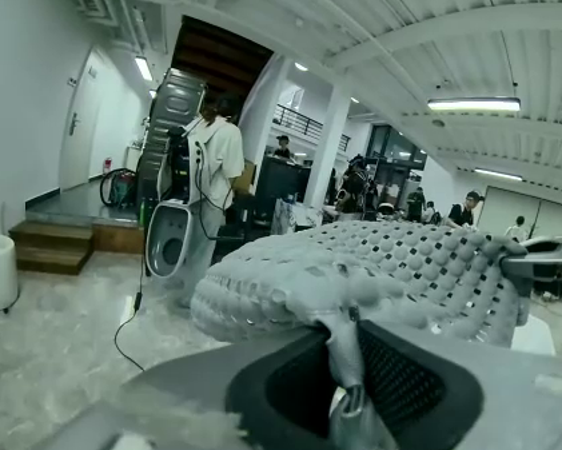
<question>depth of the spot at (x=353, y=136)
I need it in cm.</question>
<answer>About 506.5 cm.</answer>
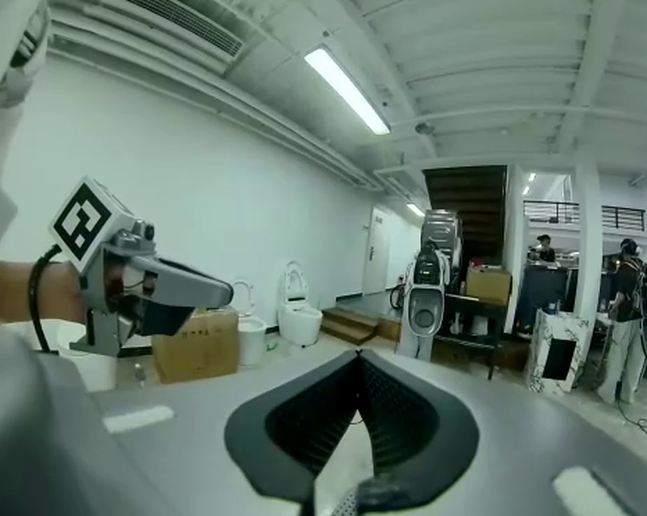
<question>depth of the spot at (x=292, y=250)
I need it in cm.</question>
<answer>About 291.2 cm.</answer>
